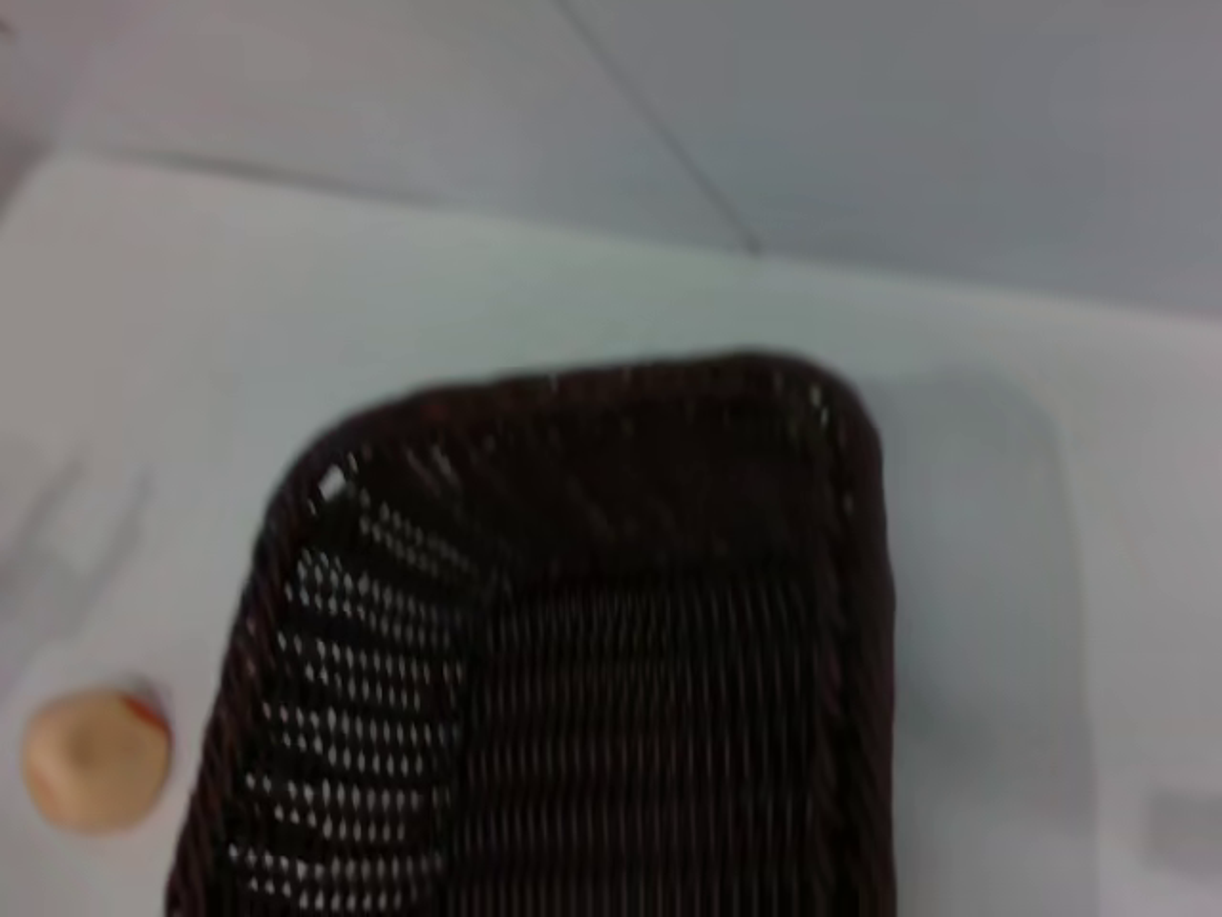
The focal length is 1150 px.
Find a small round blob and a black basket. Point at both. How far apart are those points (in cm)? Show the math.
Small round blob: pixel (96, 757), depth ≈ 46.4 cm
Black basket: pixel (613, 648), depth ≈ 40.0 cm
Gap in the image plane ≈ 21.3 cm
Depth gap = 46.4 - 40.0 = 6.4 cm
Straight-line distance = √(gap in the image plane² + depth gap²) = √(21.3² + 6.4²) = 22.2 cm
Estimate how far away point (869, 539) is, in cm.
28.9
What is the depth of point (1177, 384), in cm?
34.7
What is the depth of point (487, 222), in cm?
53.6
